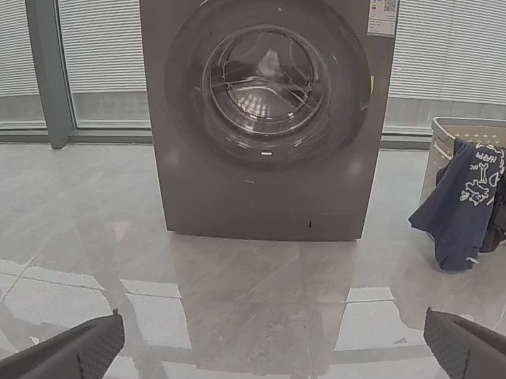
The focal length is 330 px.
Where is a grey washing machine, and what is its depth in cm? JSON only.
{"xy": [269, 27], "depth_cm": 69.4}
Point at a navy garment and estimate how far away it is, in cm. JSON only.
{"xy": [457, 214], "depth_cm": 77.3}
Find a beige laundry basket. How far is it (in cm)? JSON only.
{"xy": [503, 134], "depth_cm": 99.0}
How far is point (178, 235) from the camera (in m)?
0.978
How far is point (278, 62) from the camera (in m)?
0.731
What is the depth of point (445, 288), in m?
0.780
